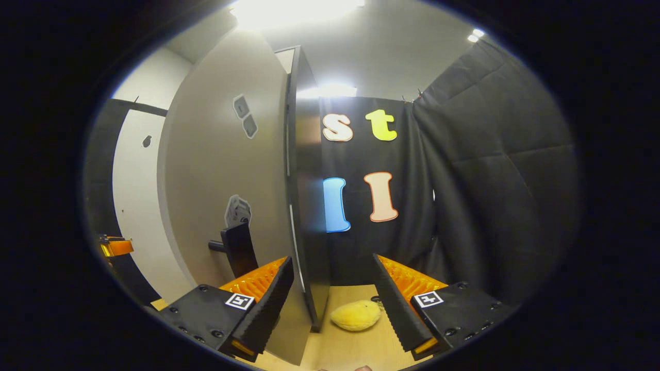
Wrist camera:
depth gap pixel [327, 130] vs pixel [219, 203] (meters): 0.833
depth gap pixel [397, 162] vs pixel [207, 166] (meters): 0.884
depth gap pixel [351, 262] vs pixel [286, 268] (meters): 0.766
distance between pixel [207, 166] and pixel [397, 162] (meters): 1.054
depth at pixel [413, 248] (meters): 0.892
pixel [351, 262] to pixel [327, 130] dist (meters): 0.931
